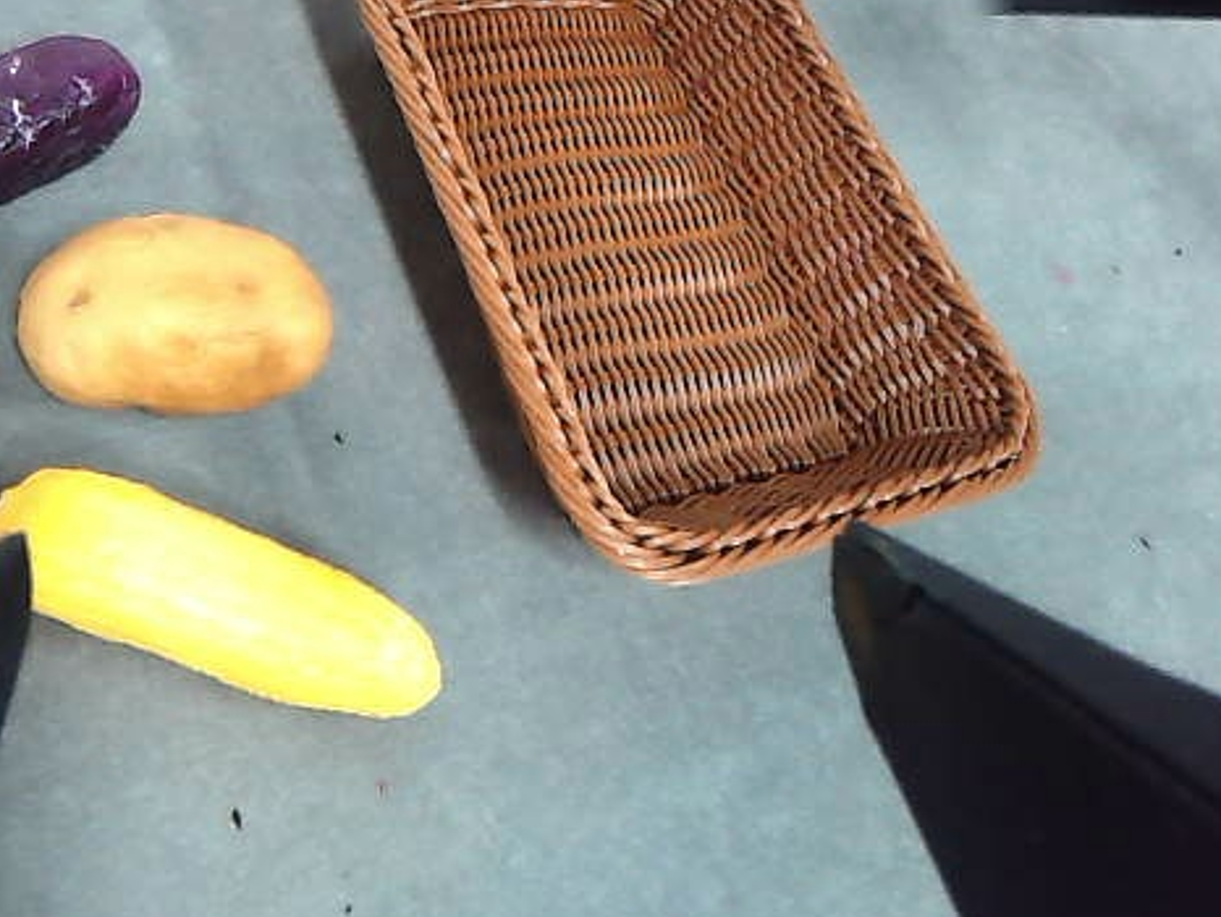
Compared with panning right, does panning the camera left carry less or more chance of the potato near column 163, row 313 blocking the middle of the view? more
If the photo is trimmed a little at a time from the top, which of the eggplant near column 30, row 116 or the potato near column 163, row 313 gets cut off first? the eggplant
